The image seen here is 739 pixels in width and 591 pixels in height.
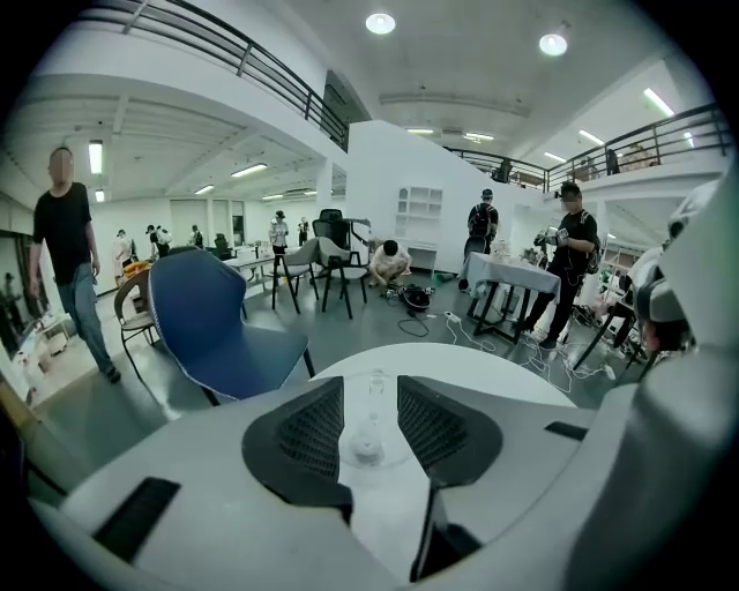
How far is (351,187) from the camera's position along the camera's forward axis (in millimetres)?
4429

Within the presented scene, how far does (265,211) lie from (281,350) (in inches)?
326.91

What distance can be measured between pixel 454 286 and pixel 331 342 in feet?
9.520

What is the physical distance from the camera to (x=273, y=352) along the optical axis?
697 mm

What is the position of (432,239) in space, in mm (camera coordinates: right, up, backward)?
(1564, 1337, -4187)

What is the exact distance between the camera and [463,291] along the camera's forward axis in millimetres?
3174

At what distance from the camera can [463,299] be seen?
283.4 centimetres

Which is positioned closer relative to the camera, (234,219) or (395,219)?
(395,219)

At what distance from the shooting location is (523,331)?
5.879 feet

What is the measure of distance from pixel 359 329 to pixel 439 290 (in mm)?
2031

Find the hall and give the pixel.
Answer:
[67, 266]

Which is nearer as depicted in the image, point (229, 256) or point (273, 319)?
point (273, 319)

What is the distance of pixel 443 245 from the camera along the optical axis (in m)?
4.137

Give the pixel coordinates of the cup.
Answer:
(368, 444)

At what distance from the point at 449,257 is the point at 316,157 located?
4051 mm

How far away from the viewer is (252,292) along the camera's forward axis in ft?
8.669

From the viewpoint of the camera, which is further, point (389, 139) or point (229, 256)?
point (229, 256)

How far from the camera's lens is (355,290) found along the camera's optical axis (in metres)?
3.024

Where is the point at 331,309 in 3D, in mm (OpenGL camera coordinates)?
(-512, -237, -2256)
